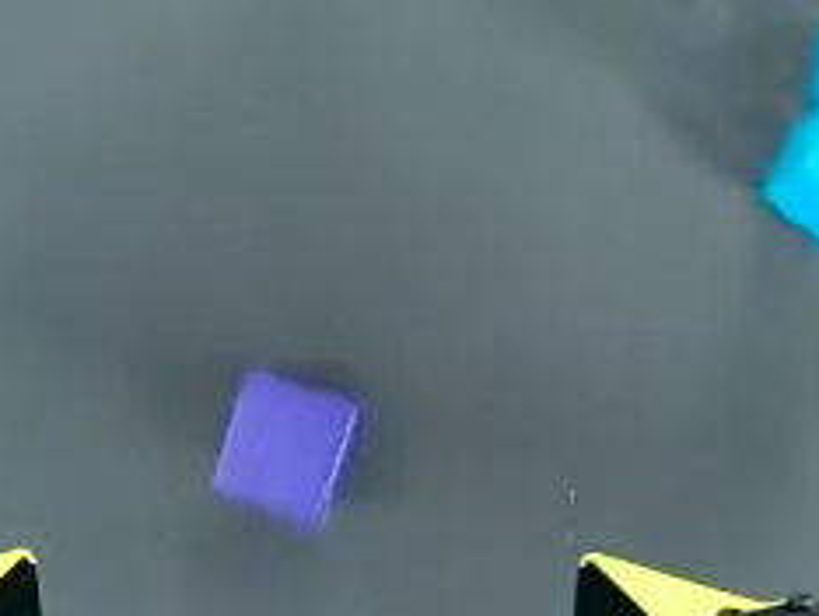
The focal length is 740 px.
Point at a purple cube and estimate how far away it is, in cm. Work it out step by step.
Location: (288, 435)
Endpoints: (264, 510), (304, 387)
Size in pixels = sqrt((304 - 264)**2 + (510 - 387)**2) = 129 px
True size ~ 3.3 cm
Depth = focal length * true size / size in pixels = 740 * 3.3 / 129 = 18.9 cm
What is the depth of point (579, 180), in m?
0.203
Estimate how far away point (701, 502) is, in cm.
18.8
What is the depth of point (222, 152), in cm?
22.0
